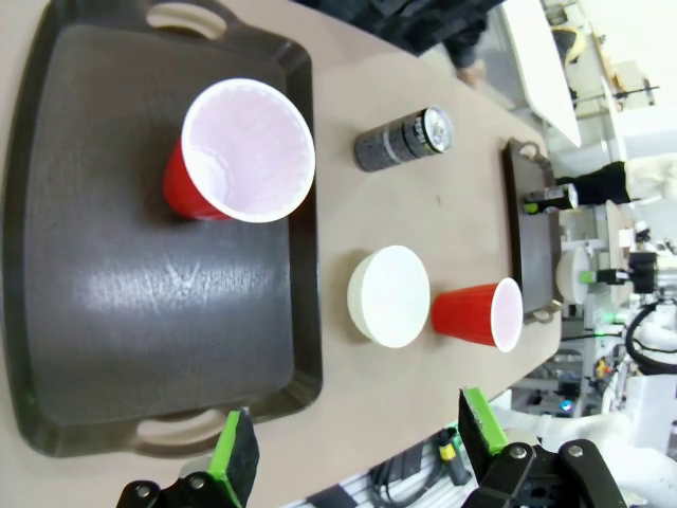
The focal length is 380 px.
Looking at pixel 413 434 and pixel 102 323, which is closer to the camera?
pixel 102 323

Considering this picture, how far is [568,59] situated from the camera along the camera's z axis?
3037 mm

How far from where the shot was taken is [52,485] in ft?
0.722

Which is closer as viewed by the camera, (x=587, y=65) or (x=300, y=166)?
(x=300, y=166)

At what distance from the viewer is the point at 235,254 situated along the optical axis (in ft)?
1.204

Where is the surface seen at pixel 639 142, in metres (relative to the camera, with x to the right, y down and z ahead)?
(3.037, -1.178, 2.758)

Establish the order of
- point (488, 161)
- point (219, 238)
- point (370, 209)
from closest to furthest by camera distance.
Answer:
1. point (219, 238)
2. point (370, 209)
3. point (488, 161)

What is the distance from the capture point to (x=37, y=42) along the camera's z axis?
0.212 m

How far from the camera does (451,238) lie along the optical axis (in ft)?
1.939

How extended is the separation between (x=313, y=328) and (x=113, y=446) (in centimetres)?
22.9

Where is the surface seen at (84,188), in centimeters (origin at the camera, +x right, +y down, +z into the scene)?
(-20.3, -6.0, 26.8)

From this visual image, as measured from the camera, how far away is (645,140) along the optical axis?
270.3cm

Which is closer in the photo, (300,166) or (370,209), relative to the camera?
(300,166)

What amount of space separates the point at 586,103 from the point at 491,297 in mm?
4006

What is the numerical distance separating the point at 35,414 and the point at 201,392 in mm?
157

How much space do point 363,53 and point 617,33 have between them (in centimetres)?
462.8

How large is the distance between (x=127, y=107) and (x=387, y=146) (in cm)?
27.9

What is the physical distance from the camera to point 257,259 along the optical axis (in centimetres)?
38.4

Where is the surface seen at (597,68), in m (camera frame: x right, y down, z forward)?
(2.951, -2.145, 3.117)

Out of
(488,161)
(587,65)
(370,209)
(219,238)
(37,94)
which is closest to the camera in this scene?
(37,94)

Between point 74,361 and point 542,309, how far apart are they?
0.846 metres

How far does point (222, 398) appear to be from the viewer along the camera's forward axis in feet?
1.133

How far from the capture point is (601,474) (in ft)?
0.222
